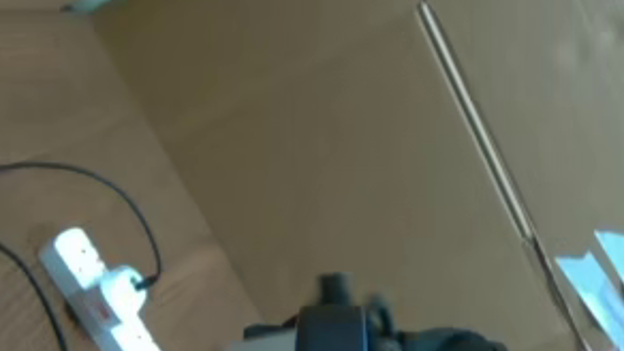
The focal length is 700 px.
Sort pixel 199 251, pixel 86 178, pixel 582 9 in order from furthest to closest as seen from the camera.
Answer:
pixel 199 251
pixel 582 9
pixel 86 178

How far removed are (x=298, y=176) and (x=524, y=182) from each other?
0.33 meters

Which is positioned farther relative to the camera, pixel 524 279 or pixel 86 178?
pixel 524 279

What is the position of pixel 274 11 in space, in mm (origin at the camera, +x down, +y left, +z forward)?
(-230, 52, 998)

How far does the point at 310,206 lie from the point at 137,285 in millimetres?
389

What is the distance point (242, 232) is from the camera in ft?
3.55

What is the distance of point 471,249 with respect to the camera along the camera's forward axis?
103.0 centimetres

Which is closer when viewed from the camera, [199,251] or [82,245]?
[82,245]

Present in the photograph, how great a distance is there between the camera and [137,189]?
0.94m

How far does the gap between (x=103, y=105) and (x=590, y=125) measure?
67.7 centimetres

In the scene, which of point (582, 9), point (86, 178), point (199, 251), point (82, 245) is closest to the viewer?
point (82, 245)

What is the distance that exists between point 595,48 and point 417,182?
0.31 m

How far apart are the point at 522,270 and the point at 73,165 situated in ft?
2.12

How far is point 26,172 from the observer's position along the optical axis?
29.24 inches

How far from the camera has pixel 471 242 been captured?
1028 millimetres

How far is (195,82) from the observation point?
1040 mm

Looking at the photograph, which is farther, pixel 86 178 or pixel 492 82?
pixel 492 82

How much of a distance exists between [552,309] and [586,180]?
0.20 meters

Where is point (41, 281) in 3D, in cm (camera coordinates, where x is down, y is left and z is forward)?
(10.4, 26.4, 68.2)

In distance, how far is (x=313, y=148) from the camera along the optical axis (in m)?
1.03

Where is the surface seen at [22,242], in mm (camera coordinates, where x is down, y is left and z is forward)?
(66, 282, 682)

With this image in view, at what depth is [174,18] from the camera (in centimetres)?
102.4

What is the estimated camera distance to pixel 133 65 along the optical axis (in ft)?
3.44
